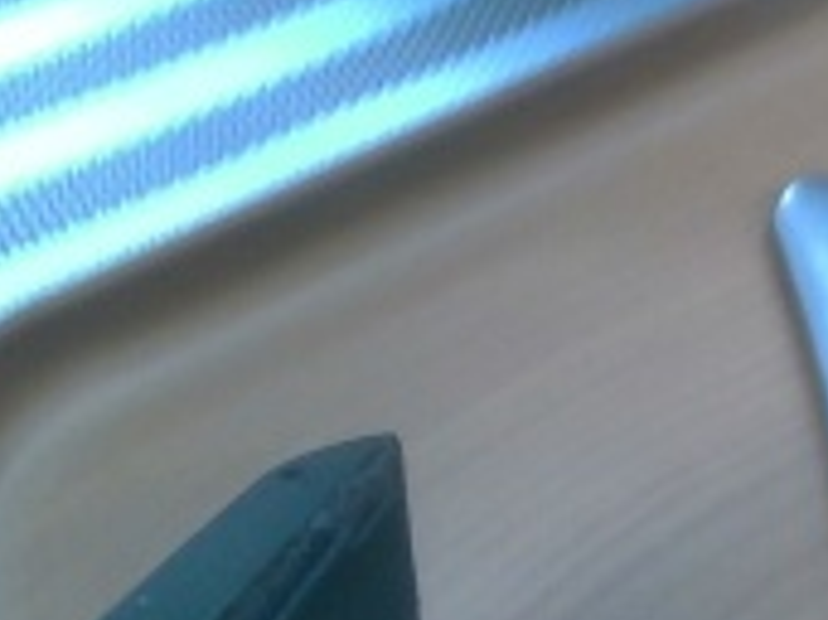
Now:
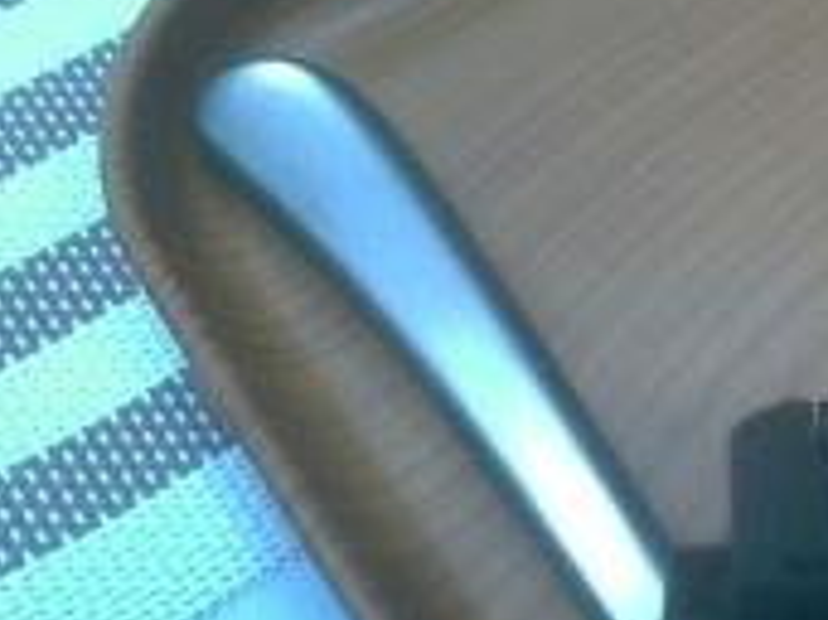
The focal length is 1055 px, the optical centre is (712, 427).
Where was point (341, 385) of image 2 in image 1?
out of view
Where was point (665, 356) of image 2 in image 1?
out of view
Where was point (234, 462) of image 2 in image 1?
out of view
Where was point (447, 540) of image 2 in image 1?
out of view
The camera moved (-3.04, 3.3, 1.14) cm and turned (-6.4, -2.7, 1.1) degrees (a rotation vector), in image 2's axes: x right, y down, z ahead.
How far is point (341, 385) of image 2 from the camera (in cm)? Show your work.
In image 1: out of view, so can't triangulate
Depth ≈ 11.6 cm
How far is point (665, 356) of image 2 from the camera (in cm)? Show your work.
In image 1: out of view, so can't triangulate
Depth ≈ 12.0 cm
